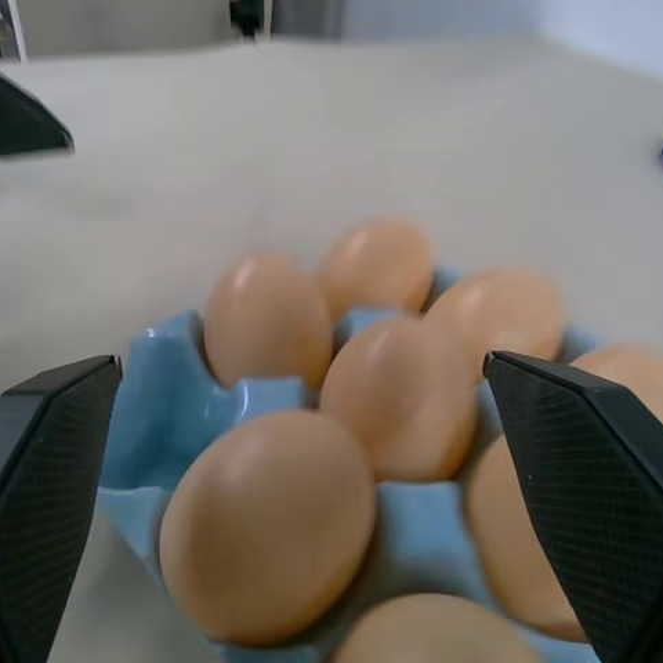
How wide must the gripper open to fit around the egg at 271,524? Around 5.2 cm
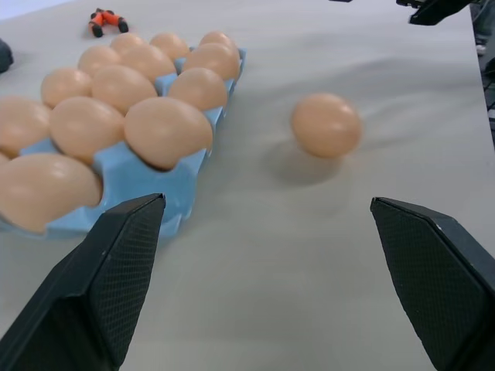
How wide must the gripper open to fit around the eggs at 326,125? Around 4.0 cm
